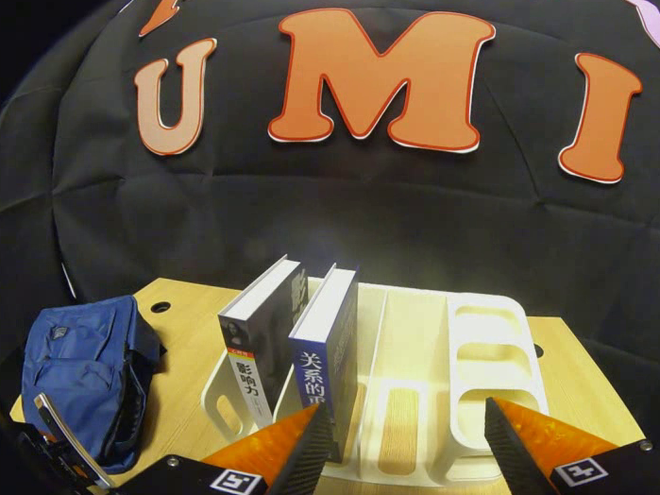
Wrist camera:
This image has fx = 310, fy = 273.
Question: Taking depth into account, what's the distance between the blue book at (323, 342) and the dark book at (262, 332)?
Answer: roughly 8.2 cm

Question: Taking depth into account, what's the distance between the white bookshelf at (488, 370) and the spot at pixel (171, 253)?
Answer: roughly 75.7 cm

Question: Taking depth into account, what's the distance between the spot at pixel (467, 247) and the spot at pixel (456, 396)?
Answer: roughly 35.4 cm

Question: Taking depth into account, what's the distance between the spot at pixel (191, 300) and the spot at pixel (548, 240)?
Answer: roughly 79.9 cm

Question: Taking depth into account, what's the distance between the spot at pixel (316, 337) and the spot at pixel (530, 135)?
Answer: roughly 46.4 cm

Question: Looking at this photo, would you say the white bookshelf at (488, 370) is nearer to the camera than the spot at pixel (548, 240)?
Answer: Yes

